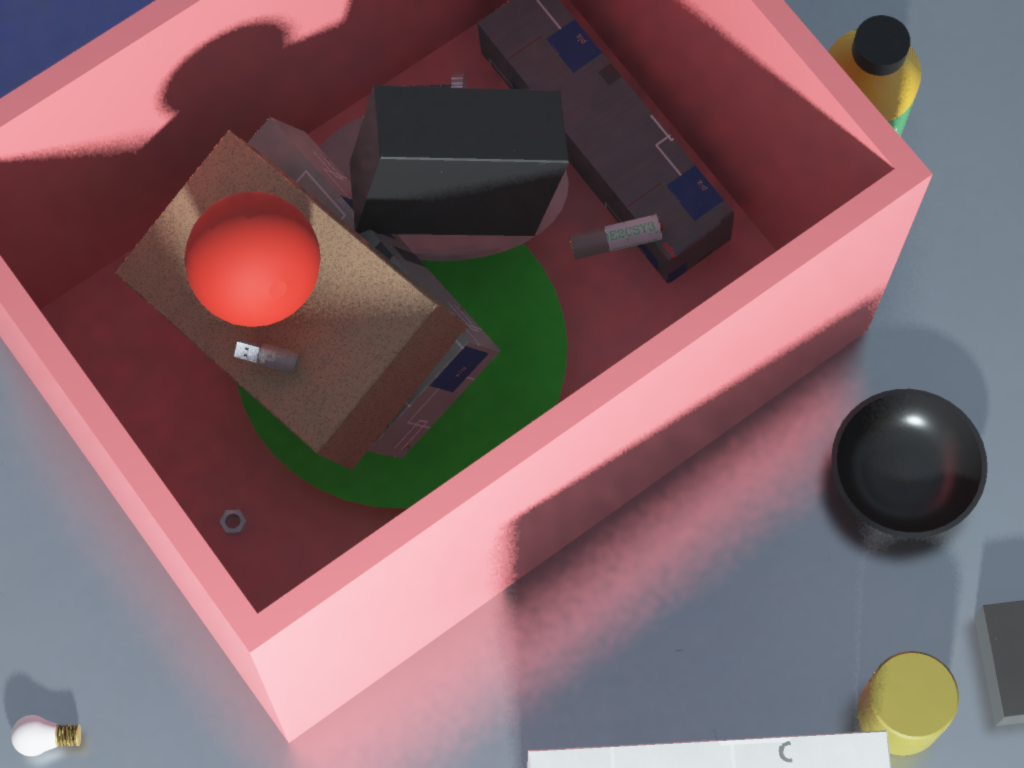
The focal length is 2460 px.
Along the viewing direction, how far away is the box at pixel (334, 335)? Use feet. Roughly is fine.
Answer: 4 feet.
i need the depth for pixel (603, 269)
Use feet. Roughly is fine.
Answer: 5 feet.
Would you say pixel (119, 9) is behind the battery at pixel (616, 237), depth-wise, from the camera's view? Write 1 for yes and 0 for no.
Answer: 1
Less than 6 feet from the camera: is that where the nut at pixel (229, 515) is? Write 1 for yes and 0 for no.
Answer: 1
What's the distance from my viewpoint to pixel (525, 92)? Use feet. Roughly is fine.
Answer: 4 feet.
